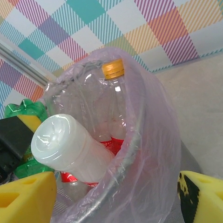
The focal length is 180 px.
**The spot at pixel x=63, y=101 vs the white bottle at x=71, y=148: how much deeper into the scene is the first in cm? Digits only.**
16.5

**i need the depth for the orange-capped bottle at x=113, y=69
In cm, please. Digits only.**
22.5

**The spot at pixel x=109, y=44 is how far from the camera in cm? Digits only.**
63.1

